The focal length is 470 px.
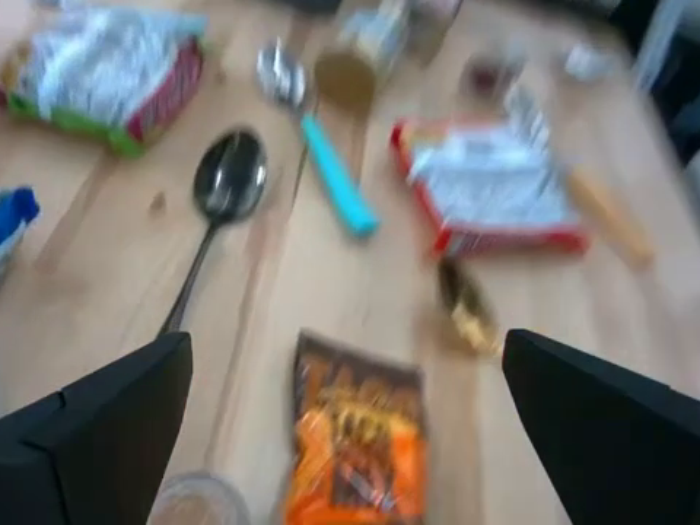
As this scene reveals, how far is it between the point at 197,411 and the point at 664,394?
204mm

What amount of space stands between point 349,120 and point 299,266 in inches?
6.22

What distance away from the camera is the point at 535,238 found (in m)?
0.354

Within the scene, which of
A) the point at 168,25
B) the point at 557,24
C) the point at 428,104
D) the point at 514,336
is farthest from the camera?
the point at 557,24

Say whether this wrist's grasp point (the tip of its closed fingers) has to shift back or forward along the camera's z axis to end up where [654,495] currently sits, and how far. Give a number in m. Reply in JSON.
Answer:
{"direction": "back", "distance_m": 0.039}

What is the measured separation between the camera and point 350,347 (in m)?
0.275

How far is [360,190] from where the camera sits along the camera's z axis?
35.2cm

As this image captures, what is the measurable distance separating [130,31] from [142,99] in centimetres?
7.4

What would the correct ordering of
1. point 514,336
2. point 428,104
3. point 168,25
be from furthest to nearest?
point 428,104
point 168,25
point 514,336

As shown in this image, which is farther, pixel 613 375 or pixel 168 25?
pixel 168 25

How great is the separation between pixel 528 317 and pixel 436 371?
0.087 m

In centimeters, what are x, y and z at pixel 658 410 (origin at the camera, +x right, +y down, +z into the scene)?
(4.4, 2.1, 7.1)

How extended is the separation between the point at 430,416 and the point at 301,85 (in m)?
0.272

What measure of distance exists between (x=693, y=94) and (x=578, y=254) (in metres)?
0.501

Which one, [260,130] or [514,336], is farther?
[260,130]

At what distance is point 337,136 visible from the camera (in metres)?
0.379

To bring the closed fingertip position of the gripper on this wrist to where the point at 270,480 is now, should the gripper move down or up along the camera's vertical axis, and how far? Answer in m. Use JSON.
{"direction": "down", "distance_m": 0.085}

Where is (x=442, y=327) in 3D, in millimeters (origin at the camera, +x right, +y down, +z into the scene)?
(57, 41, 304)

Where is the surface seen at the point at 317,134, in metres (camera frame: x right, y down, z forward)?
(-0.025, -0.096, 0.355)

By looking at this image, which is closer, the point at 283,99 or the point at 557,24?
the point at 283,99

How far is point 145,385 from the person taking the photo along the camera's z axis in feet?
0.260

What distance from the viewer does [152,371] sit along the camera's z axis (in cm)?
8.2

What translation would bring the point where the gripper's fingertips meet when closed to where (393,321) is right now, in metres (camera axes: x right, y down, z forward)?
(0.026, 0.016, 0.185)

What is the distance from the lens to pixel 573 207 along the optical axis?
0.416m

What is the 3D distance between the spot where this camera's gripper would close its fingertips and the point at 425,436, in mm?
163

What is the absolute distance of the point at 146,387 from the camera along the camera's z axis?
80 millimetres

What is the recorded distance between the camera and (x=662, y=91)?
0.711 meters
